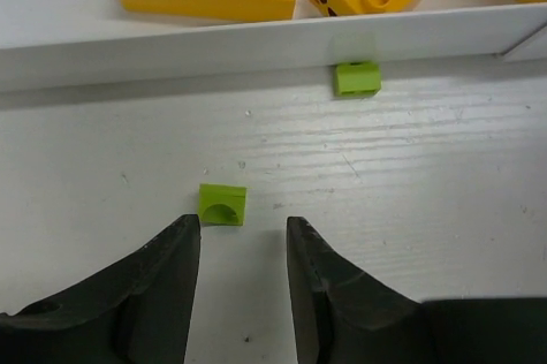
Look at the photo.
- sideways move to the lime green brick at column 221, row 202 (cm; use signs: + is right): -1
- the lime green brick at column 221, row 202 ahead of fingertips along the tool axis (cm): 1
